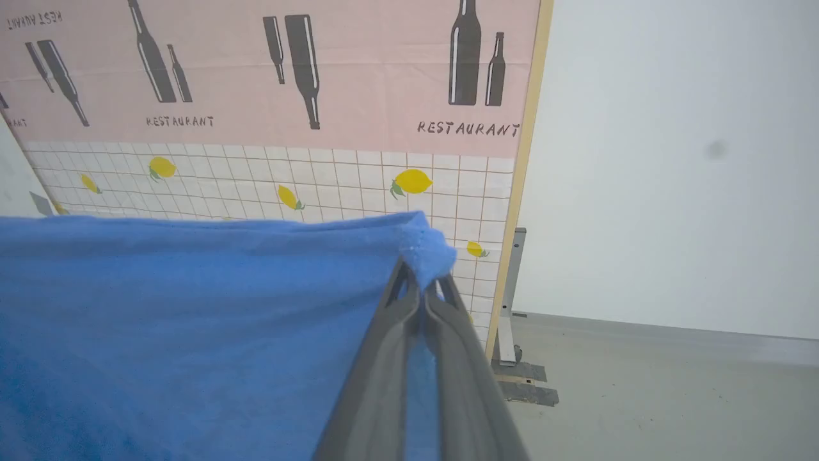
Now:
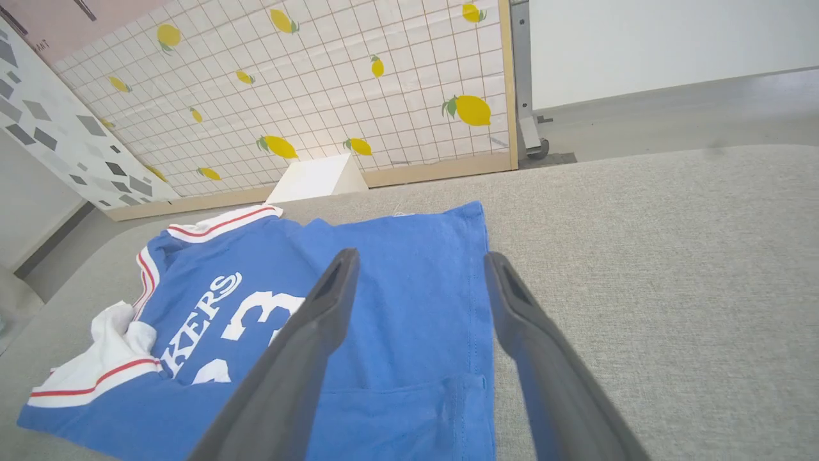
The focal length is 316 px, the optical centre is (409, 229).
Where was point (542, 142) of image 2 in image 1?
[516, 351]
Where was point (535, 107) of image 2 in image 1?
[514, 309]
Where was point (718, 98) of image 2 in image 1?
[679, 343]
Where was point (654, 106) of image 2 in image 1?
[622, 335]
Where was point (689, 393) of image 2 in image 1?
out of view
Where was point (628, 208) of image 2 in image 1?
out of view
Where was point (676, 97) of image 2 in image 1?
[642, 332]
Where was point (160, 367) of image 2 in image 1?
out of view
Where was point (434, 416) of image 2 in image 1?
out of view
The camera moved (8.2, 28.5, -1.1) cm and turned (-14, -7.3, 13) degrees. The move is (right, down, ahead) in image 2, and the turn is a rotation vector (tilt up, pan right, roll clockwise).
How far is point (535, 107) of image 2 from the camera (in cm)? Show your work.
In image 1: (514, 309)
Lens distortion: small
With the camera's turn undone = (514, 309) rotated by (14, 7.3, -13) degrees = (565, 202)
Parallax in y = 202 - 107 = 95 px
Pixels from centre = 202 - 229 = -27 px
Depth = (focal length · move down - pixels from centre · move ahead) / parallax = (316 · 28.5 - (-27) · (-1.1)) / 95 = (9006 - 29.7) / 95 = 8976.3 / 95 = 94.5 cm
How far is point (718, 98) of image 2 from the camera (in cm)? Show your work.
In image 1: (679, 343)
Lens distortion: too large to triangulate
Depth by eye ≈ 83.4 cm
